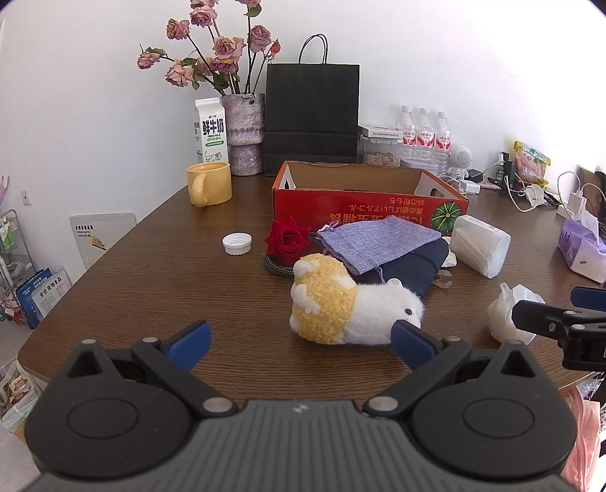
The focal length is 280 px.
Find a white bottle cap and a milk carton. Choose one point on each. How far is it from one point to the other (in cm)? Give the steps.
White bottle cap: at (237, 243), depth: about 38.4 cm
Milk carton: at (209, 129), depth: about 66.3 cm
Offset across the image: about 34.6 cm
Depth offset = 66.3 - 38.4 = 27.9 cm
Total distance = sqrt(offset across the image^2 + depth offset^2) = sqrt(34.6^2 + 27.9^2) = 44.4 cm
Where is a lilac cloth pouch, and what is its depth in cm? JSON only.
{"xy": [375, 242], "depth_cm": 35.0}
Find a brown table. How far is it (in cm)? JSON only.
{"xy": [152, 288], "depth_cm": 31.6}
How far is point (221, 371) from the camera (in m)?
0.217
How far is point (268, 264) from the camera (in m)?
0.350
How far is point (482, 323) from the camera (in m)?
0.260
